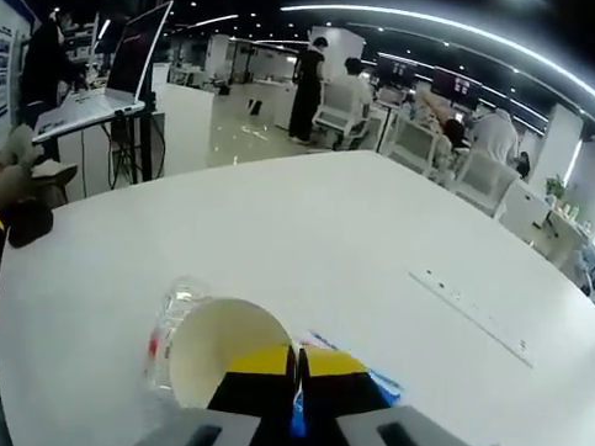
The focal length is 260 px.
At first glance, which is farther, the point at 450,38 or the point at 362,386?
the point at 450,38

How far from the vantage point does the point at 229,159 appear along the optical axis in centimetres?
269.6

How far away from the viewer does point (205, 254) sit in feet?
1.09

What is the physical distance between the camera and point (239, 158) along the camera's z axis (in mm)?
2781

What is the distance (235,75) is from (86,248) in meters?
6.14

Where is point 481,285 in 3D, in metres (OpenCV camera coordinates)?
(0.349, 0.114, 0.394)

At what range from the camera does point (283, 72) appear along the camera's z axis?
5.18m

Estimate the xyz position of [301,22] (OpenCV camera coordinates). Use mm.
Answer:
(90, -4619, 4680)

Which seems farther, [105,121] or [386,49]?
[386,49]

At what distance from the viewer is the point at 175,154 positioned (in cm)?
178.2

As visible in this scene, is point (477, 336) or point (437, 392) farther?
point (477, 336)

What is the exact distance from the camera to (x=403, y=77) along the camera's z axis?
2779 millimetres

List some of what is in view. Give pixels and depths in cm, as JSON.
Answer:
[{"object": "pale paper cup", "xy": [216, 345], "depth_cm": 11.4}]

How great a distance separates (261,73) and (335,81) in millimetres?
3502

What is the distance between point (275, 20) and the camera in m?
4.71

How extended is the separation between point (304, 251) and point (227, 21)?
6618 mm

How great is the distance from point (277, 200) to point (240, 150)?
2729 millimetres

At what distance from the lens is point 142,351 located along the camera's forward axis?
0.20m
